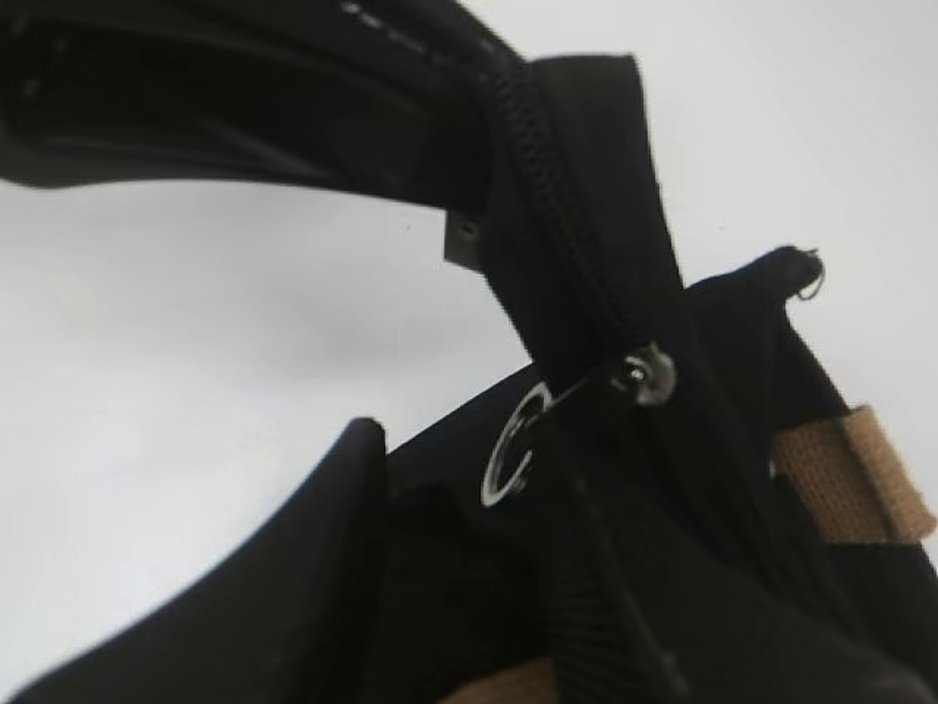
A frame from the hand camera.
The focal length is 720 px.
| hand lateral shift for the bag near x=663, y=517 | 23 millimetres to the right |
| the bag observed depth | 87 millimetres |
